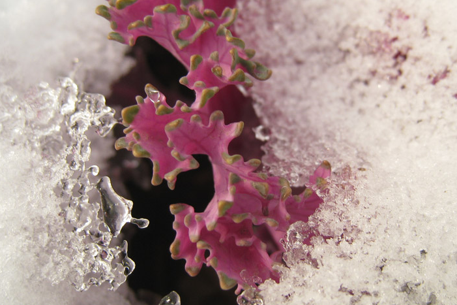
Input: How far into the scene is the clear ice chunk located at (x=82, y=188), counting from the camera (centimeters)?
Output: Approx. 11.0 cm
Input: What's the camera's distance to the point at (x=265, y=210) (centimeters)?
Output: Approx. 10.7 cm
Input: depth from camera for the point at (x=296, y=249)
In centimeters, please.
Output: Approx. 10.7 cm
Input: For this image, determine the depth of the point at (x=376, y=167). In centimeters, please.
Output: Approx. 11.5 cm
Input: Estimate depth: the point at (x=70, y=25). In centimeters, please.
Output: Approx. 13.5 cm
